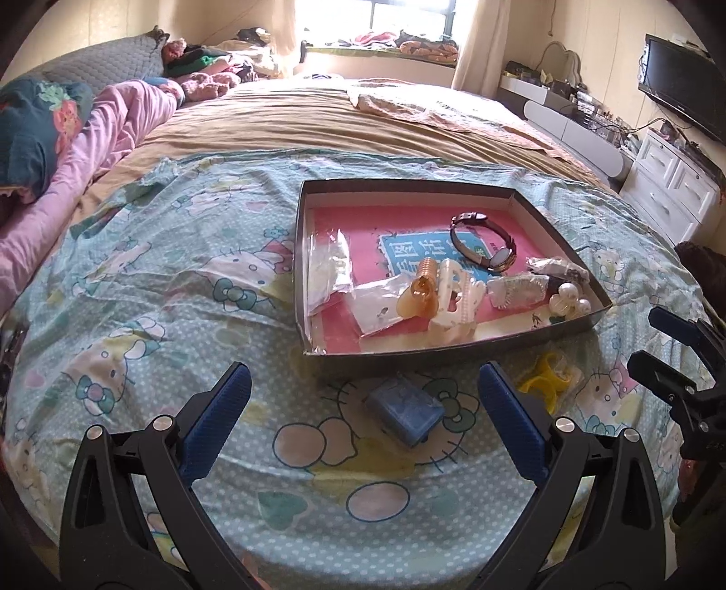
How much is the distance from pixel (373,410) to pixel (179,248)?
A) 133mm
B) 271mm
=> B) 271mm
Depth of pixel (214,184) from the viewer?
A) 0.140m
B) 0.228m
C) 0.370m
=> C) 0.370m
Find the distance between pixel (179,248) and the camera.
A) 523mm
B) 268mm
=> B) 268mm
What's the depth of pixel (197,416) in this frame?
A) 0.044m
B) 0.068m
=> B) 0.068m
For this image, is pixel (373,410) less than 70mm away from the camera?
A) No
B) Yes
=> A) No
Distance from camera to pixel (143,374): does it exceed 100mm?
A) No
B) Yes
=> B) Yes
